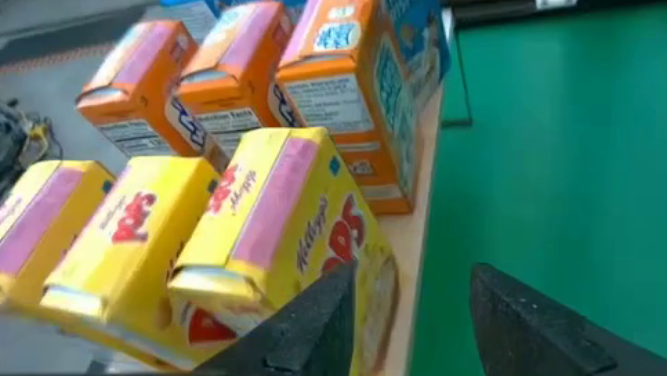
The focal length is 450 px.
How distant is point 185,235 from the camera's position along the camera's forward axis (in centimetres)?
18.6

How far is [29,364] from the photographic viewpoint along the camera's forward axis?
5.497 feet

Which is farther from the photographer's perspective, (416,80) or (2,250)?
(416,80)

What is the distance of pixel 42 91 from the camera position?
3.09 meters

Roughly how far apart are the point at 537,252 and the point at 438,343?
0.12 metres

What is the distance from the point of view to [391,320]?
0.805ft

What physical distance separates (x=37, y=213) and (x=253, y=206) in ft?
0.37

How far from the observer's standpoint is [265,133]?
0.18 metres

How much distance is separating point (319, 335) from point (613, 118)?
496 millimetres

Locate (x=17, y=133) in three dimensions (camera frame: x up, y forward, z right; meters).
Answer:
(0.310, 2.732, -1.808)

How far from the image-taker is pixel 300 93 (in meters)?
0.22

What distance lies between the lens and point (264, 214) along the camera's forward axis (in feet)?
0.52

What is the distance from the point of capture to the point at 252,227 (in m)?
0.15

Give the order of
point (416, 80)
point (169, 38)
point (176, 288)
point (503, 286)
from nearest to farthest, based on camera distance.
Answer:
point (503, 286), point (176, 288), point (169, 38), point (416, 80)

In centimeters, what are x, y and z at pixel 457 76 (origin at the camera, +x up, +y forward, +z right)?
(14.5, 57.7, 16.3)

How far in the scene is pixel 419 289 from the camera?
26.0cm

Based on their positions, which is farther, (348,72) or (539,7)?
(539,7)

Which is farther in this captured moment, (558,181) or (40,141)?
(40,141)

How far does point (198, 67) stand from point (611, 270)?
0.35 m

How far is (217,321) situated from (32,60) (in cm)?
404.5

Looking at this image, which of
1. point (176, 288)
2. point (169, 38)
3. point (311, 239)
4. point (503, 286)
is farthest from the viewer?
point (169, 38)

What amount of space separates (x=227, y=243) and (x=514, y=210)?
35.0 cm

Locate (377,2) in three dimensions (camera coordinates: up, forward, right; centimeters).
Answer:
(9.8, 23.8, 2.4)
